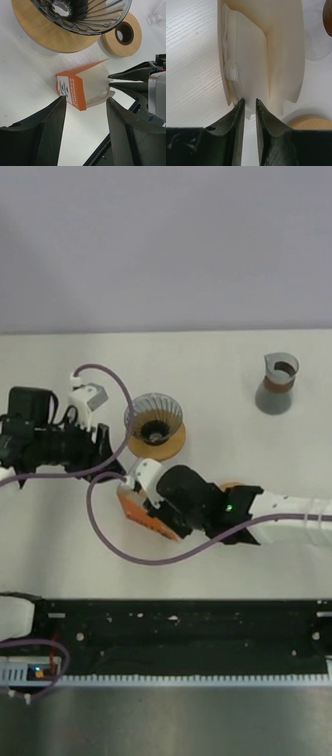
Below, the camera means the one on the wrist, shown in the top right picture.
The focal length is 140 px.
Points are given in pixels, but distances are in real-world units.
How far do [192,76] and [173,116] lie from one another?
69 millimetres

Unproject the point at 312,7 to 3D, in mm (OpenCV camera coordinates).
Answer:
(105, -124, 217)

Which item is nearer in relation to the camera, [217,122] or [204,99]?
[217,122]

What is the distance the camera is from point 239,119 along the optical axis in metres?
0.09

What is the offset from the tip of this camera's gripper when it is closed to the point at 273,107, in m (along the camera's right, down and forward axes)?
(0.036, 0.016, 0.057)

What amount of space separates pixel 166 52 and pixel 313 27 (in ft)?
0.77

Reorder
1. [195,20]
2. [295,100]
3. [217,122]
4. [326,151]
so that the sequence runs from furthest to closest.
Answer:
[295,100] > [195,20] > [217,122] > [326,151]

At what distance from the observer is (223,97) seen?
21.6 cm

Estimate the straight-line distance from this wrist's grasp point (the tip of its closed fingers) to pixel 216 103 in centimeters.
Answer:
8.6

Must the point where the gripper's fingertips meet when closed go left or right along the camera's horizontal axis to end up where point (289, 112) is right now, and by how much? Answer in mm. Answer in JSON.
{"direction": "right", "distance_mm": 67}

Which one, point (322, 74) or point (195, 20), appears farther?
point (322, 74)

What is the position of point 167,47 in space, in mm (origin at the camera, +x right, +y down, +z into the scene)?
(-121, -52, 204)

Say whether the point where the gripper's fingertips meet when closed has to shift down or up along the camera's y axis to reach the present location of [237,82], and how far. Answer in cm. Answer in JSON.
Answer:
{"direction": "up", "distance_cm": 2.2}

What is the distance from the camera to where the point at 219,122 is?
85 millimetres

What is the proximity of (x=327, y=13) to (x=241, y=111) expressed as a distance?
0.13 m

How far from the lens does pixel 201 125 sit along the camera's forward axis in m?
0.22

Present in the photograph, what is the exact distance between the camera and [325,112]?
0.23 metres

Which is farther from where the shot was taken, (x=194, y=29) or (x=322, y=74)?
(x=322, y=74)

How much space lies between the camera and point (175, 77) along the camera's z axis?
20.8 centimetres

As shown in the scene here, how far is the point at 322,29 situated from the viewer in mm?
221

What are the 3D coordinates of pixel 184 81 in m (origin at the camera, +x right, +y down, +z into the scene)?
(-0.098, -0.002, 0.210)

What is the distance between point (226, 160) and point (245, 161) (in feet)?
0.65

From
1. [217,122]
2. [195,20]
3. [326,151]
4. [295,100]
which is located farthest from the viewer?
[295,100]

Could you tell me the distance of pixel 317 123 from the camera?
0.677 feet

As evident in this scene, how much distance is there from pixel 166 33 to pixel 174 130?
8.47 inches

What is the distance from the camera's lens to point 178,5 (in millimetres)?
201

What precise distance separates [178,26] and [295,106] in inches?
8.78
